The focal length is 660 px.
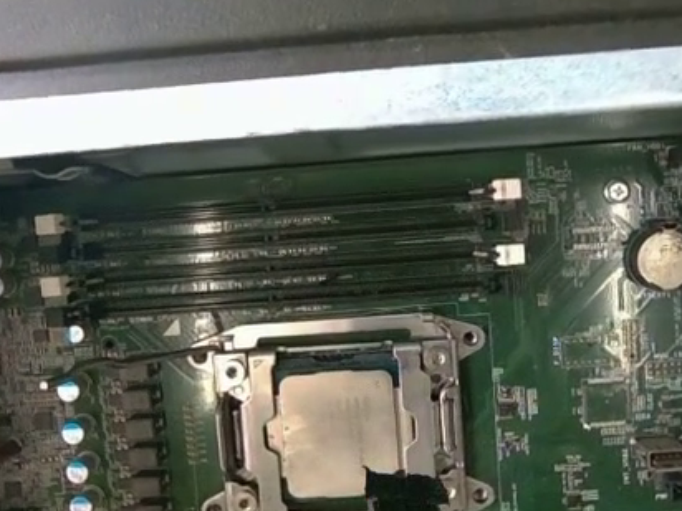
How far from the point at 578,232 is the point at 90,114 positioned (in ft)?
0.601

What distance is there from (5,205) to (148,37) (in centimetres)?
18.8

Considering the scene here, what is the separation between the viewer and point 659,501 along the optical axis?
227mm

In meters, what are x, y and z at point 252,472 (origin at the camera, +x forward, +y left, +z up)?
(0.228, 0.030, -0.075)

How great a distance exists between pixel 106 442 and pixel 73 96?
190 millimetres

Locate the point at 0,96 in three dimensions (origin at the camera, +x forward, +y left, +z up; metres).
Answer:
(0.078, 0.040, 0.019)

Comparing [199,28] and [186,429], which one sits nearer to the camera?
[199,28]

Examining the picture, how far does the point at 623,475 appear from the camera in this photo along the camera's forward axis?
0.746 ft

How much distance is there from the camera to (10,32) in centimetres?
7.6

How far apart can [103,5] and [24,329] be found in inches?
7.56

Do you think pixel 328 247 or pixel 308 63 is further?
pixel 328 247

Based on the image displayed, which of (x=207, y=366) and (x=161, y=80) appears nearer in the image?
(x=161, y=80)

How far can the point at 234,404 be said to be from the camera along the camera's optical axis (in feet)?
0.765

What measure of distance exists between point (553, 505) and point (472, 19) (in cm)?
20.4

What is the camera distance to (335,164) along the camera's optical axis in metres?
0.226

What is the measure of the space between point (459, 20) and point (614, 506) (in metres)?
0.211

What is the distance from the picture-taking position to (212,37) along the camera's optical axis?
0.075 m

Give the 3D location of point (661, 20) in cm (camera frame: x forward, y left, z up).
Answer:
(7.3, -3.6, 2.7)

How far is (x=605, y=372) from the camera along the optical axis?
0.225 meters

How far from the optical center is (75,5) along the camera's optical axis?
75 mm

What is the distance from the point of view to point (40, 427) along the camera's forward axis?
0.784 ft
